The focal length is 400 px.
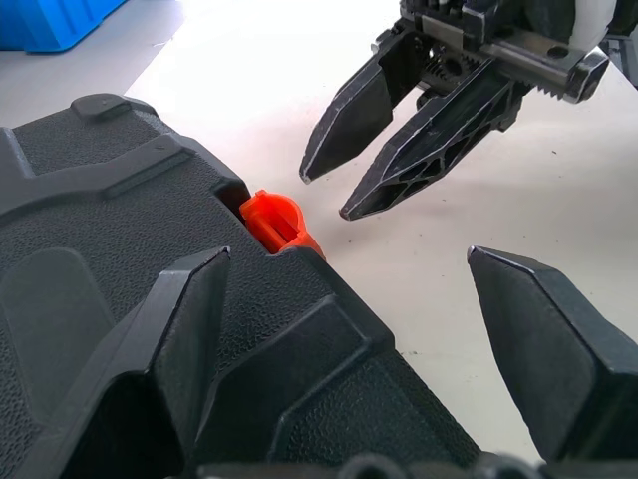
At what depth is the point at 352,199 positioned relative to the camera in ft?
0.462

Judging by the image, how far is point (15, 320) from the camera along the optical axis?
0.113m

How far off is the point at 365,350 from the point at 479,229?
10.8 cm

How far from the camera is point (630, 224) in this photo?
0.603 feet

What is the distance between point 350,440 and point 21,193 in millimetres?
145

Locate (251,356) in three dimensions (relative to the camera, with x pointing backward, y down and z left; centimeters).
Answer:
(-10.4, 3.1, 1.8)

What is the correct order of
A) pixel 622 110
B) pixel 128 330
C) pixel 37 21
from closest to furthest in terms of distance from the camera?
pixel 128 330 → pixel 622 110 → pixel 37 21

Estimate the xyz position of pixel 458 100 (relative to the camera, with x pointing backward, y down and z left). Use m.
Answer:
(-0.133, -0.048, -0.048)

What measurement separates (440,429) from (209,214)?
0.316ft

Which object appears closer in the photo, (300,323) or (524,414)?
(524,414)

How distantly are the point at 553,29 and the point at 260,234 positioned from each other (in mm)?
125

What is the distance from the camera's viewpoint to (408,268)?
16.7 centimetres

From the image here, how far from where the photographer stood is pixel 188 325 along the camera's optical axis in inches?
2.86

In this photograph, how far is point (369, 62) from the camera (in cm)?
16.0

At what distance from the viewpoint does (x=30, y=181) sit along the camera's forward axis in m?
0.149

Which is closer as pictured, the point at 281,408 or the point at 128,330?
the point at 128,330

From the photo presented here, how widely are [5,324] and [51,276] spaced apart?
0.018 m

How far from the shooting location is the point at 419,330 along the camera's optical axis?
5.81 inches

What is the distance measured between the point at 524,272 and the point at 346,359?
4.6 cm

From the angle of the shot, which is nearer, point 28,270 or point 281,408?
point 281,408

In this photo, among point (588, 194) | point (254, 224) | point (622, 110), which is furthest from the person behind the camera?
point (622, 110)

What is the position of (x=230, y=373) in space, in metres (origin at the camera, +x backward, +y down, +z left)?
(-0.102, 0.035, 0.023)

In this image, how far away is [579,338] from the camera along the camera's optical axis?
0.063 m
